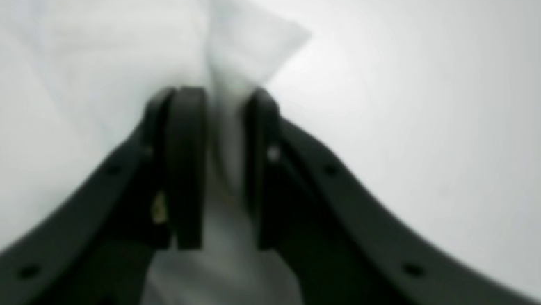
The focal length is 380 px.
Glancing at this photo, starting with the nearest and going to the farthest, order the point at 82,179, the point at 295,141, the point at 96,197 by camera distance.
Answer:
the point at 96,197
the point at 295,141
the point at 82,179

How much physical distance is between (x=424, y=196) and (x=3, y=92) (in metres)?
0.148

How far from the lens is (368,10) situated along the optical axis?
0.121 m

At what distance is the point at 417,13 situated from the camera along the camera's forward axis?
0.398 feet

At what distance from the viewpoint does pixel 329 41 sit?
0.402ft

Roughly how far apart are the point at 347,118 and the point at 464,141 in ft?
0.124

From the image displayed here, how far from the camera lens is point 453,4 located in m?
0.121

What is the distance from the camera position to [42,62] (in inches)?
4.74

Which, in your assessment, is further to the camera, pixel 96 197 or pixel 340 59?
pixel 340 59

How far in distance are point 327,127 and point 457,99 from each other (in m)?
0.041

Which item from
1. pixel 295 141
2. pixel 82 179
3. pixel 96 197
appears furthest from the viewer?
pixel 82 179

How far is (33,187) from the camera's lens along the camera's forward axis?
12.9 centimetres

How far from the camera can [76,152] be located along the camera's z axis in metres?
0.127

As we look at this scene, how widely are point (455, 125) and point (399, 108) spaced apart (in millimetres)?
19

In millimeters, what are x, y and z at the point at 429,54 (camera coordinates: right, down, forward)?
(49, -31, 124)

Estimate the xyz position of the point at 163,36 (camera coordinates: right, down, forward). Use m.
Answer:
(-0.035, -0.038, 0.120)

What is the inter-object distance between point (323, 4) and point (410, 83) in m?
0.037

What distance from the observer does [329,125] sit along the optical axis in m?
0.128

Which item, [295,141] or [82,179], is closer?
[295,141]

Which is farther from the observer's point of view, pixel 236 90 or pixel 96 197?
pixel 236 90

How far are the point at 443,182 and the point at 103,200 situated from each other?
0.108m

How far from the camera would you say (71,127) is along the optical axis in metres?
0.125

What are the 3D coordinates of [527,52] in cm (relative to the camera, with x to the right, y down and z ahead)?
(7.8, -3.1, 12.5)
